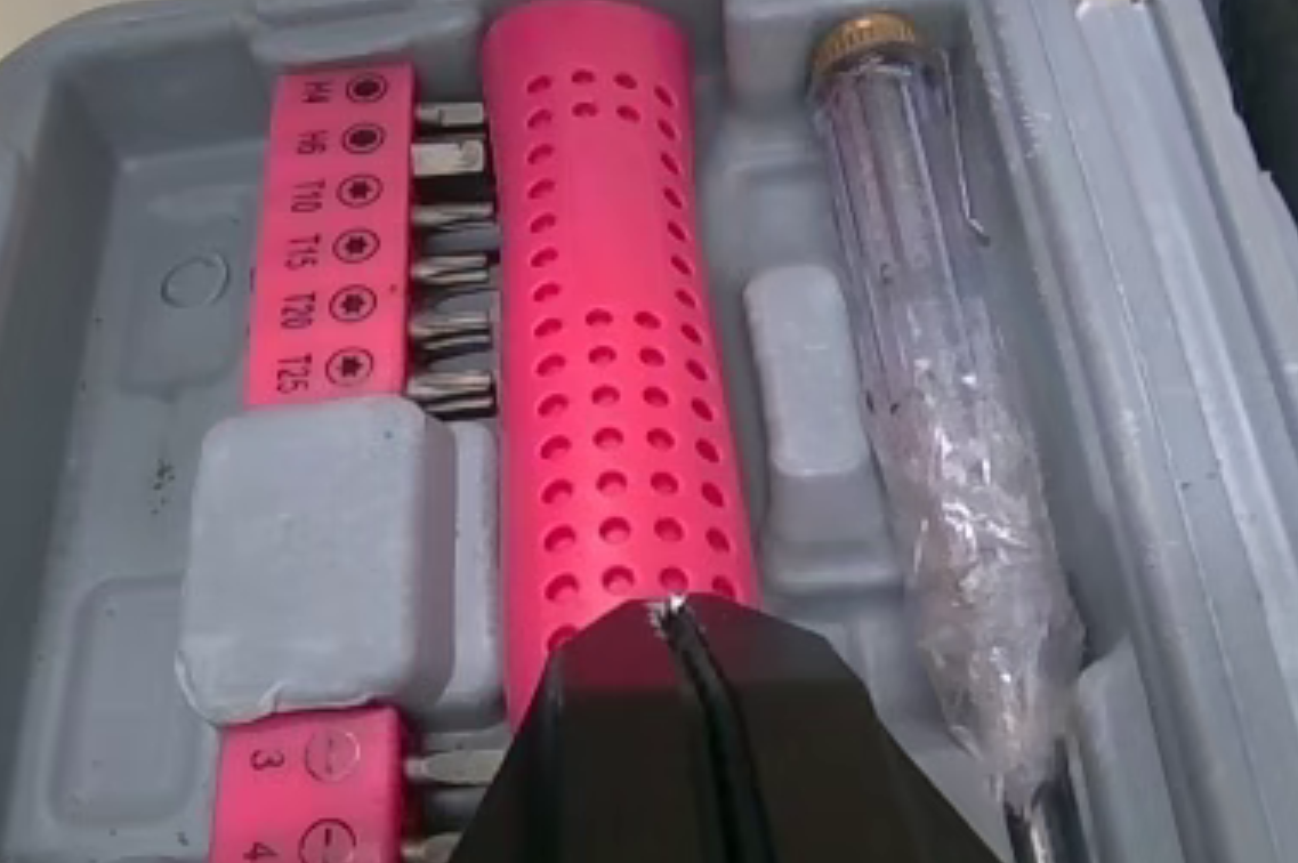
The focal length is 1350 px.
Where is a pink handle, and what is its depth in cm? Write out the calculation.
Position in the image: (618, 446)
Edges: (501, 357), (717, 349)
Apparent size = √((717 − 501)² + (357 − 349)²) = 216 px
Physical size ≈ 2.1 cm
Distance from the camera = focal length × physical size ÷ apparent size = 1350 × 2.1 ÷ 216 = 13.1 cm
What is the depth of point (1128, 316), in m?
0.121
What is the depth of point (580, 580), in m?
0.115
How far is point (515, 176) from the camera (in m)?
0.141
